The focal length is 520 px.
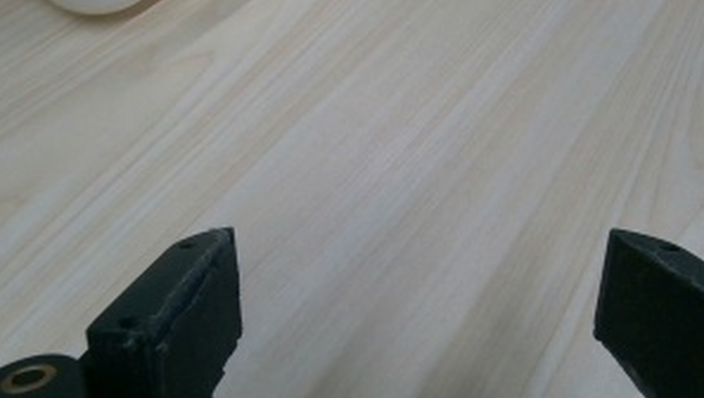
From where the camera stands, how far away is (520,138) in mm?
174

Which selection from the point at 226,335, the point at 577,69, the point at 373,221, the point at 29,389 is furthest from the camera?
the point at 577,69

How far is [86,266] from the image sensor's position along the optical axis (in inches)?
5.98

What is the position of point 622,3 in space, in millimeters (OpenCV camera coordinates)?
(112, -81, 212)

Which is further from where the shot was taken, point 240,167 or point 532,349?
point 240,167

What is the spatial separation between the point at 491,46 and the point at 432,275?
10.2 cm

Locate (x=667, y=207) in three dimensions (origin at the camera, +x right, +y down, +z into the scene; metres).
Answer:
(0.100, 0.003, 0.157)

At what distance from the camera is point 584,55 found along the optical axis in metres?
0.196

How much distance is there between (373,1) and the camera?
0.216 meters

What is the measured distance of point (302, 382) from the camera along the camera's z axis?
0.432 ft

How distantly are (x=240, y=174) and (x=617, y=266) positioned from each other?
117 millimetres

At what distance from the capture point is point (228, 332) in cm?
8.9

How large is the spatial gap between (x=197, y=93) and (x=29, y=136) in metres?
0.057

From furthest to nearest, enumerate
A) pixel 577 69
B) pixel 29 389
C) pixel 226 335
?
pixel 577 69 > pixel 226 335 > pixel 29 389

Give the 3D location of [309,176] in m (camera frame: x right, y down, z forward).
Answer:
(-0.013, -0.007, 0.168)

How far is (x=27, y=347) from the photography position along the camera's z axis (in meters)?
0.139

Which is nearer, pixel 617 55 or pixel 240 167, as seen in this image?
pixel 240 167

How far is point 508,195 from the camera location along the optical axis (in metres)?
0.162

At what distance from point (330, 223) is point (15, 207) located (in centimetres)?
9.9

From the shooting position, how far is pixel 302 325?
0.459 feet

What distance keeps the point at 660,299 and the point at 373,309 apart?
0.079 m

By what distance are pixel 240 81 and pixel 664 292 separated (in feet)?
0.514

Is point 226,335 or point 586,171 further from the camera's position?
point 586,171
